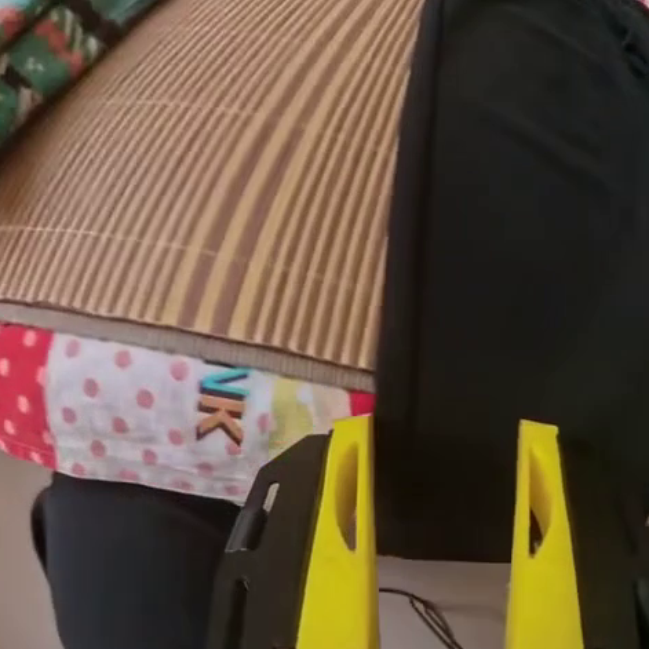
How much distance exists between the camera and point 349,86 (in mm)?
263

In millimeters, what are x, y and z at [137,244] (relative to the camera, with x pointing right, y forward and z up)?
(-101, 205, 46)

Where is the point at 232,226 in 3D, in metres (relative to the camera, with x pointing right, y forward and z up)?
(-0.051, 0.213, 0.053)

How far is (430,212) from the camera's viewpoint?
228 millimetres

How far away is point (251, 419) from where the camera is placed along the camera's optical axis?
0.618ft

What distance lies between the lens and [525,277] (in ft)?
0.728

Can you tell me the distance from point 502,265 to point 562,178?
108mm

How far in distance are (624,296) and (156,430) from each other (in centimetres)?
31.6

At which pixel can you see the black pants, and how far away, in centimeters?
[528,210], 23.8 centimeters

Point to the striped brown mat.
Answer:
[239,139]

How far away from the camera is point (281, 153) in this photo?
0.234 metres

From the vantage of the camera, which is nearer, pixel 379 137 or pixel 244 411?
pixel 244 411

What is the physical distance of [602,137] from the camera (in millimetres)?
279

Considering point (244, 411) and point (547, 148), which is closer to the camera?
point (244, 411)

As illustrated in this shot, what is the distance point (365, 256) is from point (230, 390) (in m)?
0.100

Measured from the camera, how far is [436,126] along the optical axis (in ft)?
0.825

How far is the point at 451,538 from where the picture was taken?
188mm

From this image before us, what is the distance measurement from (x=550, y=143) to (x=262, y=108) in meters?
0.209
